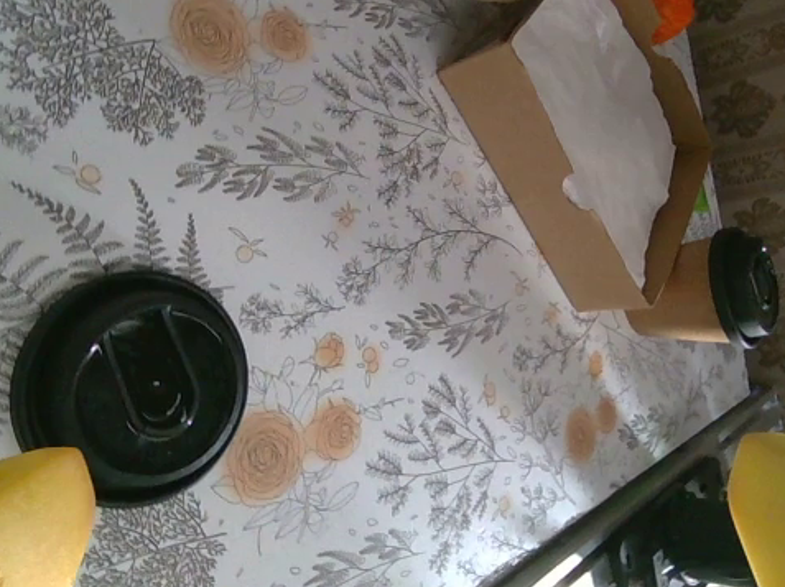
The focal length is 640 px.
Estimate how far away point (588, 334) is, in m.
0.486
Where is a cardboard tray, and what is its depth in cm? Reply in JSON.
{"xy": [487, 84], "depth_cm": 39.0}
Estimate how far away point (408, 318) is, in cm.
35.9
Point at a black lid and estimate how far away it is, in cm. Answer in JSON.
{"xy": [130, 375], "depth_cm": 23.2}
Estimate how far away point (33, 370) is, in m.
0.220
